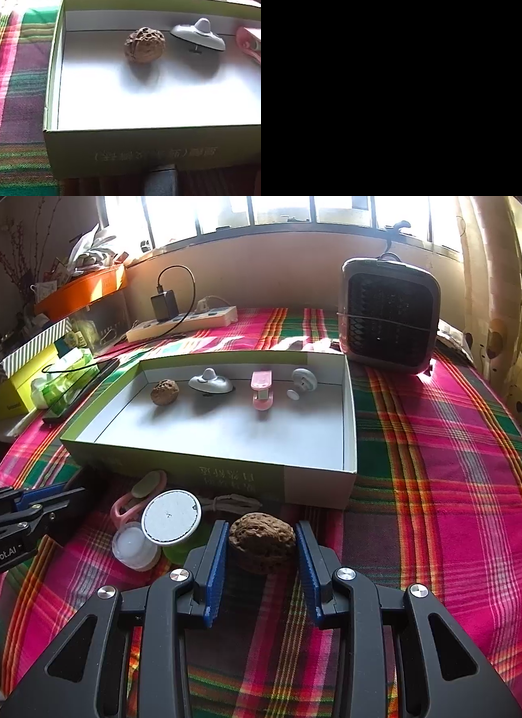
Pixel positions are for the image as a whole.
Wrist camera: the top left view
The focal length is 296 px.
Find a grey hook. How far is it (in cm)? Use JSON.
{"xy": [198, 34], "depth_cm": 21.1}
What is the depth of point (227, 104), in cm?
19.8
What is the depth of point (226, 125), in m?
0.133
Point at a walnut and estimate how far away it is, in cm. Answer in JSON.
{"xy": [144, 44], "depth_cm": 19.5}
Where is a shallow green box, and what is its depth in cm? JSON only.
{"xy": [205, 145], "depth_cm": 14.2}
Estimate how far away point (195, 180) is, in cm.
15.7
